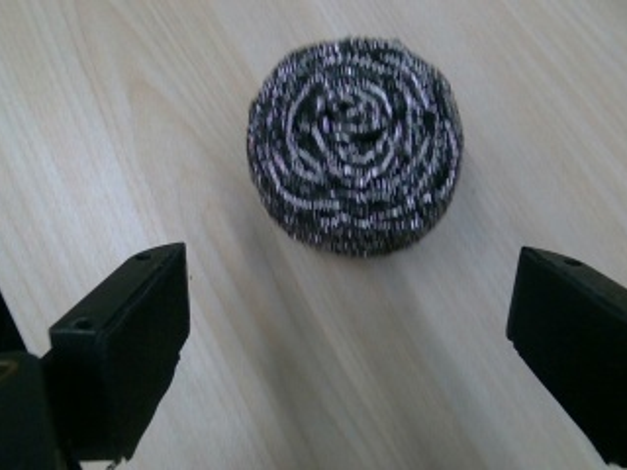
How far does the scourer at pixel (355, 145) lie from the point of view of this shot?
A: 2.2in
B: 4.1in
B

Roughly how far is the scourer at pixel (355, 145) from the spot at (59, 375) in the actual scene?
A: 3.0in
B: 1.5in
A

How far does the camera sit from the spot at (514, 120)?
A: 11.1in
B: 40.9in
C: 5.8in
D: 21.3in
C

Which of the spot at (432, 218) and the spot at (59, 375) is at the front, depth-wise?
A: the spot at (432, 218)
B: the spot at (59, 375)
B

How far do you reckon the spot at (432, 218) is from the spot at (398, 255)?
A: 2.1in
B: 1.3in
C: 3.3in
B

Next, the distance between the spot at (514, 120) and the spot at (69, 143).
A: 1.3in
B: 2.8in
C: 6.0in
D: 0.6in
C

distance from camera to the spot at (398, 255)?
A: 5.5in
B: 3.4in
A

